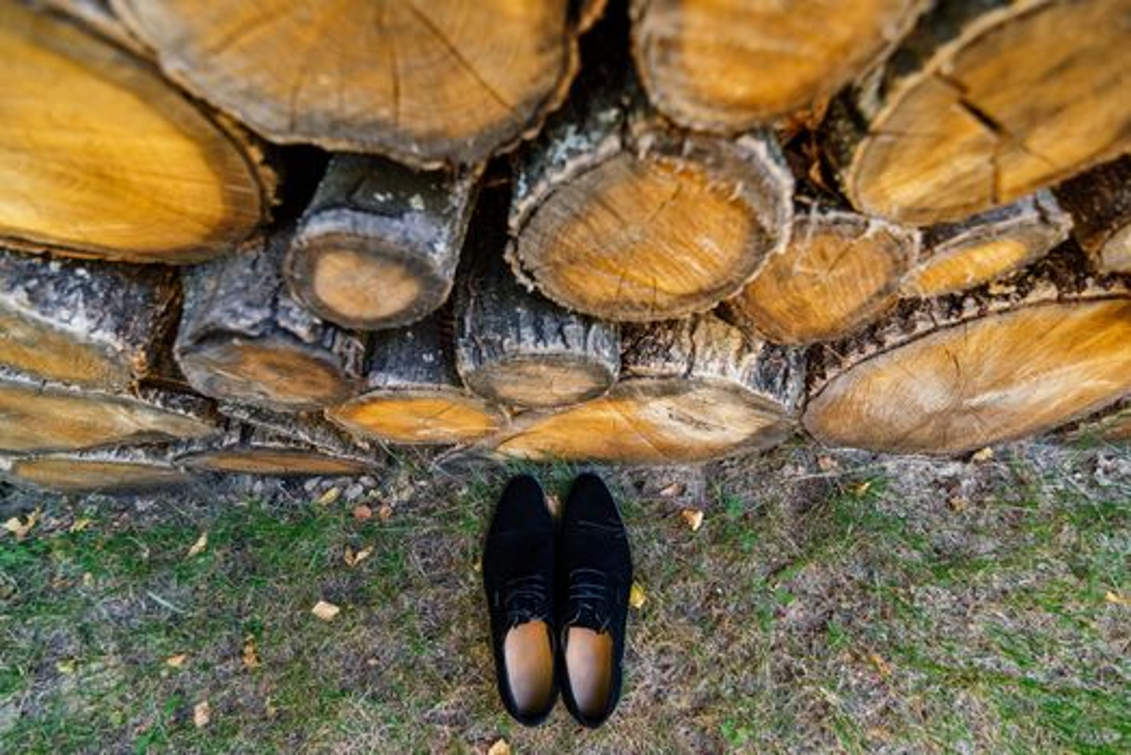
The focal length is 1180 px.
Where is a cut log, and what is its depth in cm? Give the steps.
Location: (674, 400)
Opposite edges: (495, 447), (801, 367)
Apparent size = √((801 − 495)² + (447 − 367)²) = 316 px
Actual size ≈ 34.9 cm
Distance = focal length × actual size ÷ apparent size = 1180 × 34.9 ÷ 316 = 130.3 cm
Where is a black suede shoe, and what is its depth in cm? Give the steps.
Location: (592, 600)
Opposite edges: (590, 725), (592, 475)
Apparent size = √((592 − 590)² + (725 − 475)²) = 250 px
Actual size ≈ 30.9 cm
Distance = focal length × actual size ÷ apparent size = 1180 × 30.9 ÷ 250 = 145.8 cm
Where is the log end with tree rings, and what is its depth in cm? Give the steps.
Location: (657, 227)
Opposite edges: (516, 268), (791, 186)
Apparent size = √((791 − 516)² + (268 − 186)²) = 287 px
Actual size ≈ 24.2 cm
Distance = focal length × actual size ÷ apparent size = 1180 × 24.2 ÷ 287 = 99.5 cm
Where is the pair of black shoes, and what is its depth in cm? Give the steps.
Location: (557, 600)
Opposite edges: (532, 477), (581, 723)
Apparent size = √((581 − 532)² + (723 − 477)²) = 251 px
Actual size ≈ 31.2 cm
Distance = focal length × actual size ÷ apparent size = 1180 × 31.2 ÷ 251 = 146.7 cm
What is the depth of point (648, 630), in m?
1.448
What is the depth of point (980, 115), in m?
0.915
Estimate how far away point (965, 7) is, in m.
0.857
